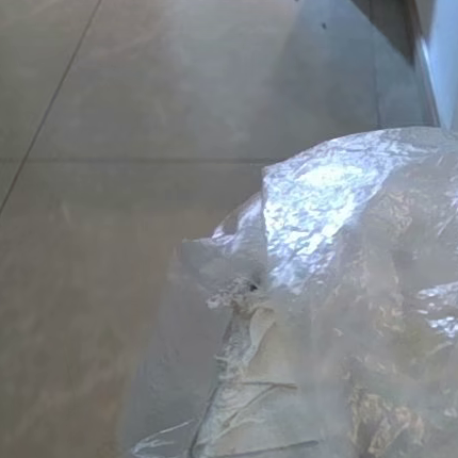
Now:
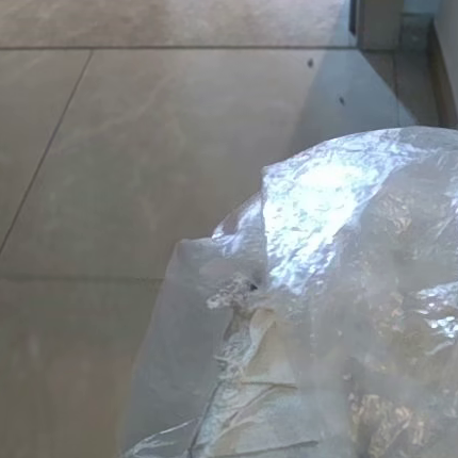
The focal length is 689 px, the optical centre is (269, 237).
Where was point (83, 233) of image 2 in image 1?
[103, 128]
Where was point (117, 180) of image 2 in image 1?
[131, 88]
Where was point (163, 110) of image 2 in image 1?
[168, 35]
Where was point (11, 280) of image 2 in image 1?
[43, 162]
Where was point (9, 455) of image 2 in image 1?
[50, 282]
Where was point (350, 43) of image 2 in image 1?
out of view
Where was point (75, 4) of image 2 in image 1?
out of view
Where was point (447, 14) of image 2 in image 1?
out of view
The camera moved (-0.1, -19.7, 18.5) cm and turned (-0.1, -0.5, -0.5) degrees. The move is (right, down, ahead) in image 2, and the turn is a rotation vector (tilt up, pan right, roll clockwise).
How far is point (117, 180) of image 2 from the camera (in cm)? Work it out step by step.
Match in image 1: (131, 88)
Lens distortion: small
With the camera's turn undone = (131, 88) rotated by (0.1, 0.5, 0.5) degrees = (138, 86)
Disparity in y = 86 - 180 = -94 px
Pixels from centre = 86 - 237 = -151 px
Depth = (focal length × move down - pixels from centre × move ahead) / disparity = (689 × (-19.7) - (-151) × 18.5) / (-94) = (-13573.3 - (-2793.5)) / (-94) = -10779.8 / (-94) = 114.7 cm
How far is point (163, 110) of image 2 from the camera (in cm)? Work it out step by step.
Match in image 1: (168, 35)
Lens distortion: small
With the camera's turn undone = (168, 35) rotated by (0.1, 0.5, 0.5) degrees = (176, 33)
Disparity in y = 33 - 110 = -77 px
Pixels from centre = 33 - 237 = -204 px
Depth = (focal length × move down - pixels from centre × move ahead) / disparity = (689 × (-19.7) - (-204) × 18.5) / (-77) = (-13573.3 - (-3774)) / (-77) = -9799.3 / (-77) = 127.3 cm
